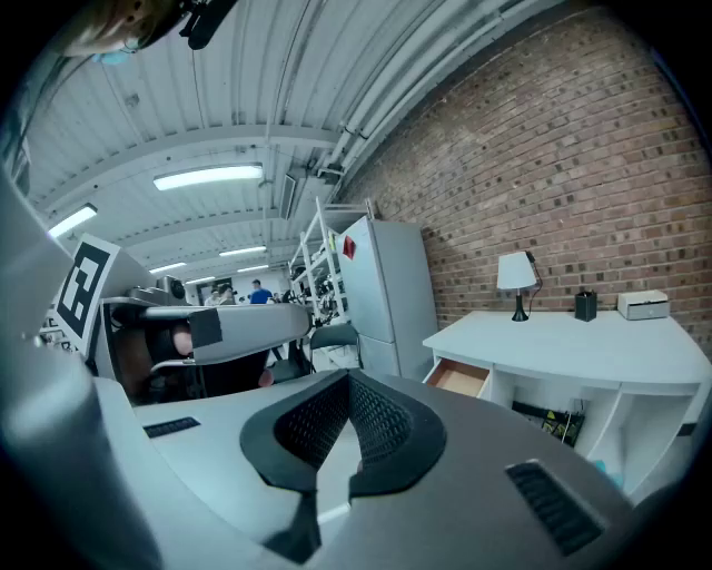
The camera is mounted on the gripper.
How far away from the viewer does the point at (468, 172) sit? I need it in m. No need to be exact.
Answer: 0.88 m from the camera.
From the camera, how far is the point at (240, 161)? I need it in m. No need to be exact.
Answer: The depth is 1.60 m.
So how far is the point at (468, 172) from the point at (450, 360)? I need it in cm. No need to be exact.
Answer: Estimated: 121 cm.
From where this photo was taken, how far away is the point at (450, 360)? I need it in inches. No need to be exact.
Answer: Somewhere near 31 in.
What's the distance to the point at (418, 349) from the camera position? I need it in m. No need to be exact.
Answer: Its depth is about 1.18 m.
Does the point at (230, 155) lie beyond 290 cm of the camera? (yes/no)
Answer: no
